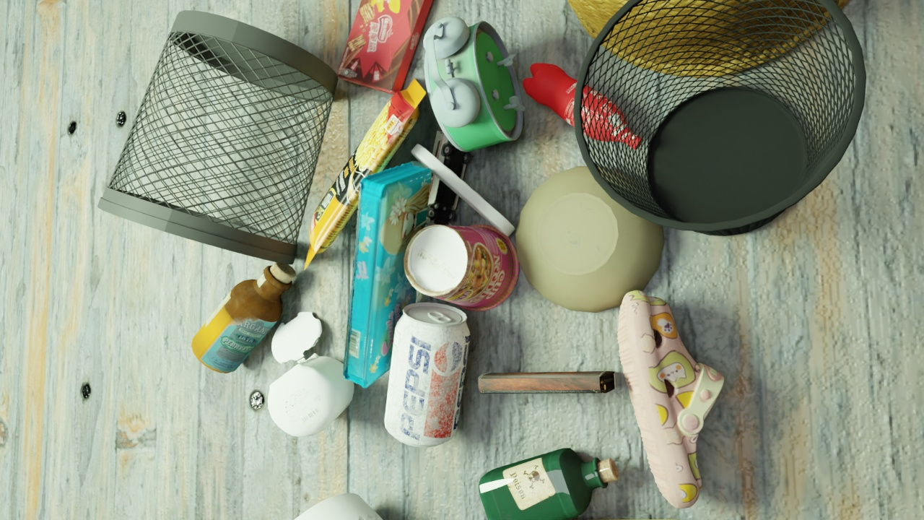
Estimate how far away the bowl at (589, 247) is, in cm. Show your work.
Edges: (530, 196), (645, 287)
Physical span ≈ 14.7 cm
Span in pixels = √((645 - 530)² + (287 - 196)²) = 147 px
Focal length ≈ 660 px
Depth = focal length · physical span / span in pixels = 660 · 14.7 / 147 = 66.0 cm
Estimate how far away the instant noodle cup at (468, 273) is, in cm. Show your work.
Edges: (404, 267), (518, 267)
Physical span ≈ 11.9 cm
Span in pixels = 518 - 404 = 114 px
Depth = focal length · physical span / span in pixels = 660 · 11.9 / 114 = 68.9 cm
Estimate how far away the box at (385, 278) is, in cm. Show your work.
Edges: (397, 165), (370, 386)
Physical span ≈ 23.1 cm
Span in pixels = √((397 - 370)² + (386 - 165)²) = 223 px
Depth = focal length · physical span / span in pixels = 660 · 23.1 / 223 = 68.4 cm
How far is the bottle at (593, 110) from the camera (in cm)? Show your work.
Edges: (530, 67), (640, 145)
Physical span ≈ 13.8 cm
Span in pixels = √((640 - 530)² + (145 - 67)²) = 135 px
Depth = focal length · physical span / span in pixels = 660 · 13.8 / 135 = 67.5 cm
